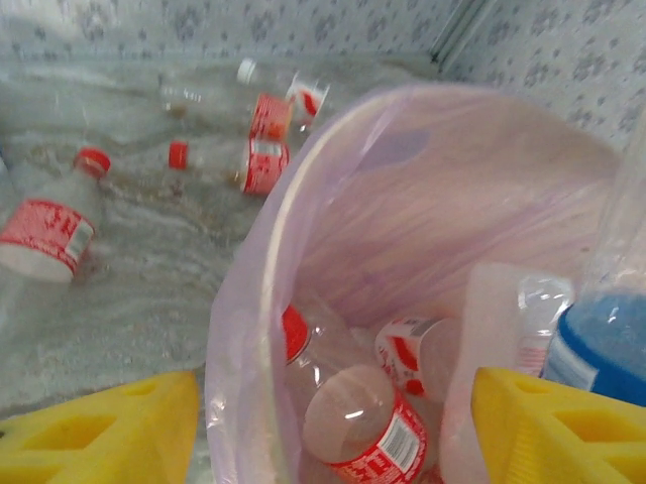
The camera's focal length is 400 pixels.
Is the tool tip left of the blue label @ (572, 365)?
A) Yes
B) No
A

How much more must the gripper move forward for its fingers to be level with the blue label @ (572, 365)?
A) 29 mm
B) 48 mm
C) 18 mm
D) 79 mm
A

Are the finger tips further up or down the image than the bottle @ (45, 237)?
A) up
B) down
B

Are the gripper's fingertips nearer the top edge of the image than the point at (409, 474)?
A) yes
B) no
A

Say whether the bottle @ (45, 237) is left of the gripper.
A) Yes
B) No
A

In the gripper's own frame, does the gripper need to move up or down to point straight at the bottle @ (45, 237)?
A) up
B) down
B

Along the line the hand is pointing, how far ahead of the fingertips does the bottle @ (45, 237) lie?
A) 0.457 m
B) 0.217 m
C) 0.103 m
B

